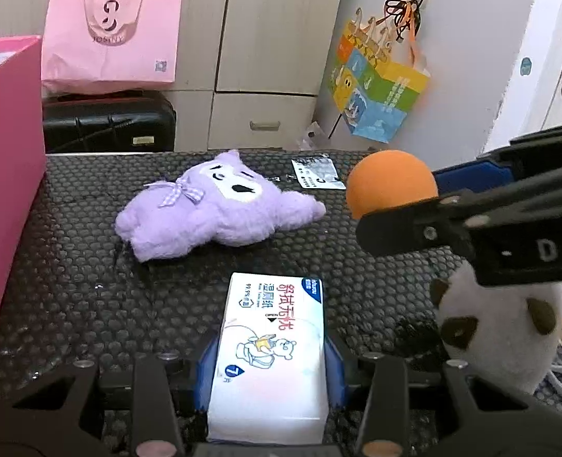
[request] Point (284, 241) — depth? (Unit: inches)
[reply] about 10.0in
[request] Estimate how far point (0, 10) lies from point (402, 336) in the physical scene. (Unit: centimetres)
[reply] about 103.9cm
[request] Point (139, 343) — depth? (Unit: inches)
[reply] about 6.6in
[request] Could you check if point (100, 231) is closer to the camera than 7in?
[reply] no
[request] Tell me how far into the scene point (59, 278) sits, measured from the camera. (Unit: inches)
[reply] about 7.4in
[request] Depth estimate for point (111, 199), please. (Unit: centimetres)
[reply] about 25.7cm
